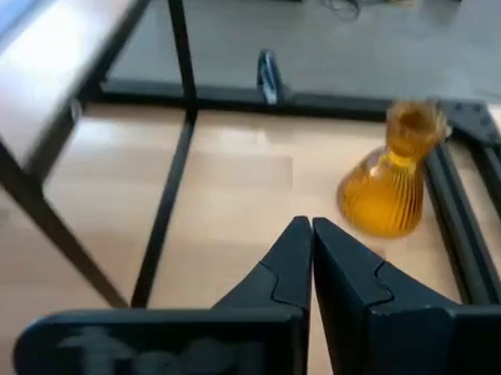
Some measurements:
- the wooden board at pixel (6,280) horizontal side vs hand: left
- fingertip approach offset of the wooden board at pixel (6,280) (inches): 3.7
- the wooden board at pixel (6,280) above/below tool axis (wrist cam) (inches; positive means up): -3.6
